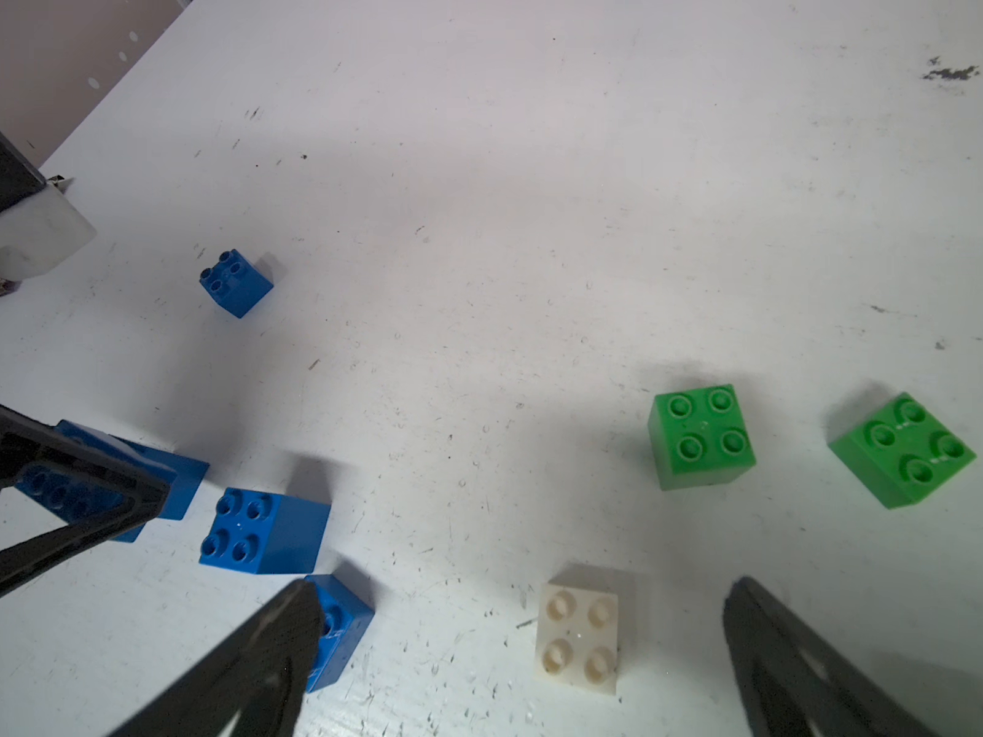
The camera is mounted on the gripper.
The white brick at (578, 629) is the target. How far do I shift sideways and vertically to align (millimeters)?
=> right by 21mm; down by 72mm
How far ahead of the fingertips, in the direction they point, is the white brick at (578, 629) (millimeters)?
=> 40mm
